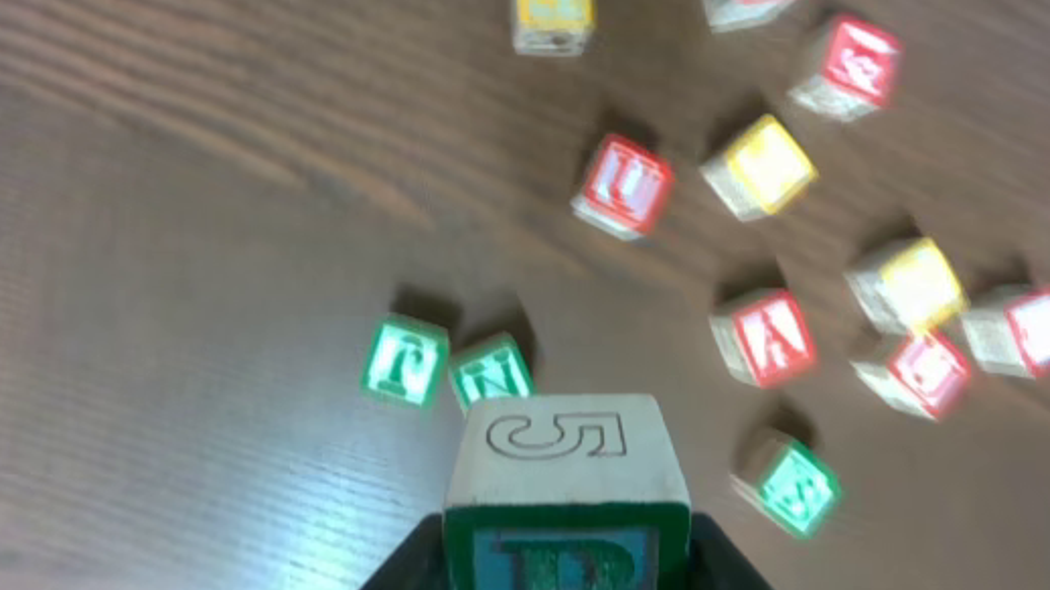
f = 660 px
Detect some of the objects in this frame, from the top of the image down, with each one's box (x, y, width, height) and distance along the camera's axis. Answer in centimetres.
- yellow letter block: [703, 116, 114, 105]; 28.3 cm
- yellow letter block: [847, 239, 122, 96]; 29.3 cm

